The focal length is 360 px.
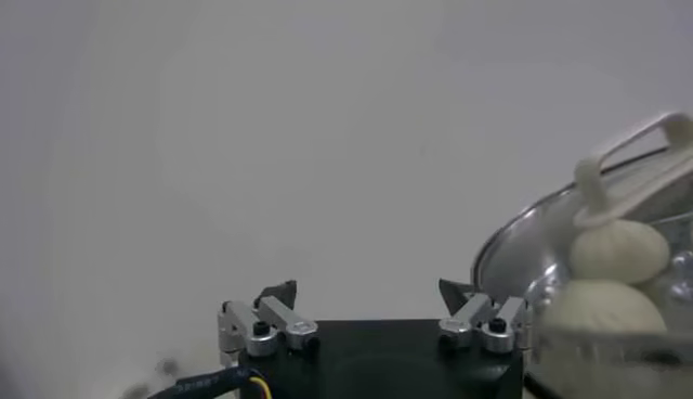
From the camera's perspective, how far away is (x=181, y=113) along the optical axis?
1.984 ft

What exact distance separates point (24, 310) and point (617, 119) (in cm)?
106.7

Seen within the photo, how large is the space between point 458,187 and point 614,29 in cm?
35.6

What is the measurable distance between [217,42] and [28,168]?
15.22 inches

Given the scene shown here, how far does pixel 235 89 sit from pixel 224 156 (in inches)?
4.55

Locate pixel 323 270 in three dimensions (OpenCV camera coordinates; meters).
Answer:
(-0.040, 0.112, 0.615)

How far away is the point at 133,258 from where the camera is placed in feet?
2.010

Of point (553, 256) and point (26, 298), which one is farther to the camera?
point (26, 298)

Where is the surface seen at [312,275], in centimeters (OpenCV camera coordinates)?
(-5.9, 12.1, 61.5)

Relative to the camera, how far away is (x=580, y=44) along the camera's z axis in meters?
0.582

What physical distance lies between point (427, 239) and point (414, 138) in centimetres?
17.2

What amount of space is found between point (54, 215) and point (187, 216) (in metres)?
0.230

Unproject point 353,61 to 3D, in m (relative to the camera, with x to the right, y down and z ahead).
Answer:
(0.012, -0.243, 0.604)

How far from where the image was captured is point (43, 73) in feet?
1.969

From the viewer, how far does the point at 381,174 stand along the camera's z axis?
60.7cm

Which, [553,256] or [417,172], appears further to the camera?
[417,172]

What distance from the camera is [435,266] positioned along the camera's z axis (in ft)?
2.017

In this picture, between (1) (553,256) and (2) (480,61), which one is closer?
(1) (553,256)

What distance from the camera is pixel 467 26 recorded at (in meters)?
0.596

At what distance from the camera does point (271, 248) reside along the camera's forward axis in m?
0.612

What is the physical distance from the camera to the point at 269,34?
1.984 ft
